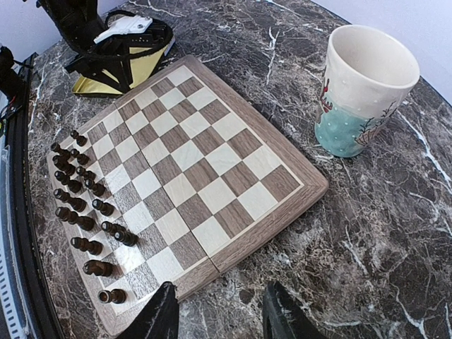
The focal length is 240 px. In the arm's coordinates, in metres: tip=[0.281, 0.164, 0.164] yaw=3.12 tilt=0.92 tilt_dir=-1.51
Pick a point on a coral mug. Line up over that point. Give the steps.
Coral mug: at (371, 70)
Spot straight below the gripper: (237, 287)
Offset right in the picture ≈ 0.163 m
Offset up in the picture ≈ 0.199 m
Picture right, in the arm's axes = (cos(yaw), sin(yaw)) = (cos(3.12), sin(3.12)) = (-1.000, 0.022)
Picture up, in the arm's axes = (-sin(yaw), cos(yaw)) = (-0.022, -1.000)
Move = offset right * picture right + offset up * picture up = 0.163 * (-1.000, 0.022) + 0.199 * (-0.022, -1.000) = (-0.167, -0.195) m
Target = tip + move = (0.281, 0.164) + (-0.167, -0.195) = (0.114, -0.031) m
Length of the move = sqrt((-0.167)^2 + (-0.195)^2) = 0.257 m
Lined up already (within 0.02 m)? 0.257 >= 0.02, so no
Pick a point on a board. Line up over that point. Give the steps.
Board: at (203, 179)
Spot straight below the gripper: (237, 287)
Offset right in the picture ≈ -0.032 m
Offset up in the picture ≈ 0.112 m
Picture right, in the arm's axes = (cos(yaw), sin(yaw)) = (cos(3.12), sin(3.12)) = (-1.000, 0.022)
Picture up, in the arm's axes = (-sin(yaw), cos(yaw)) = (-0.022, -1.000)
Move = offset right * picture right + offset up * picture up = -0.032 * (-1.000, 0.022) + 0.112 * (-0.022, -1.000) = (0.030, -0.113) m
Target = tip + move = (0.281, 0.164) + (0.030, -0.113) = (0.311, 0.051) m
Length of the move = sqrt(0.030^2 + (-0.113)^2) = 0.117 m
Lined up already (within 0.02 m)? 0.117 >= 0.02, so no
